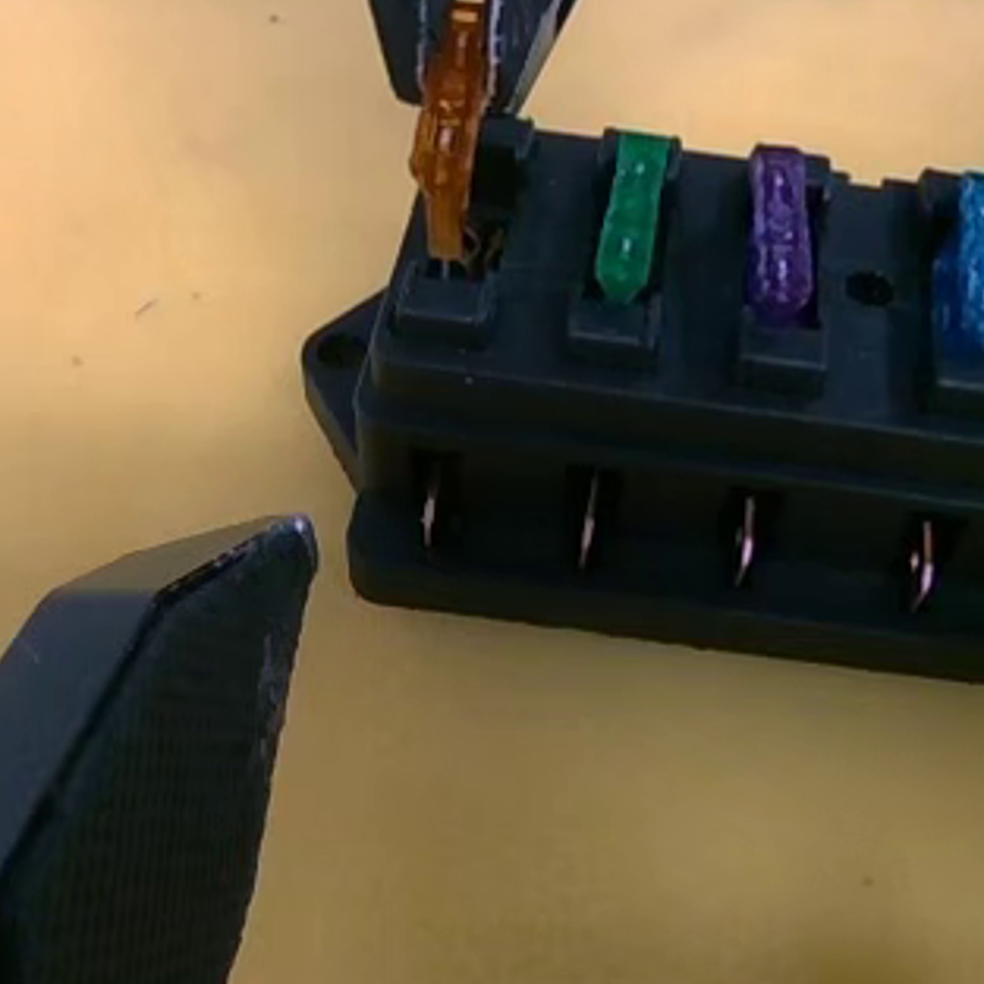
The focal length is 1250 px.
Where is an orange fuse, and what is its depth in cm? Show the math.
Pixel: (447, 136)
Endpoints: (432, 254), (465, 2)
Span in the image = sqrt((465 - 432)**2 + (254 - 2)**2) = 254 px
True span ~ 2.3 cm
Distance from the camera = focal length * true span / span in the image = 1250 * 2.3 / 254 = 11.3 cm
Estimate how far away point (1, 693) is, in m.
0.067
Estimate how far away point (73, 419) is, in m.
0.138
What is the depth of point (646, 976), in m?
0.107
